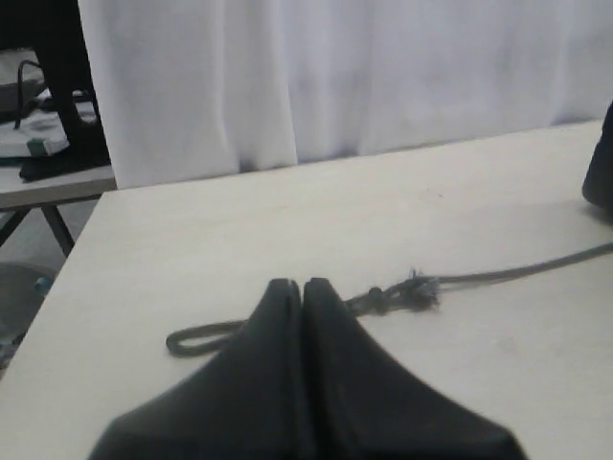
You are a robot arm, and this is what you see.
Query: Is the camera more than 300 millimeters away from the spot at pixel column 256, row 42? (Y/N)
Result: Y
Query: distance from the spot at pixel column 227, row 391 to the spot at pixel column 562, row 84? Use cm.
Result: 77.5 centimeters
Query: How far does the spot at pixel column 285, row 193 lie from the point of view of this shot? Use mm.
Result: 634 millimeters
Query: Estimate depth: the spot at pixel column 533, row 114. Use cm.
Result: 71.9 centimeters
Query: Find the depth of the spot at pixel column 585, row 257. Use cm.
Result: 45.2 centimeters
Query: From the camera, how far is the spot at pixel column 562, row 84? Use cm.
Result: 70.1 centimeters
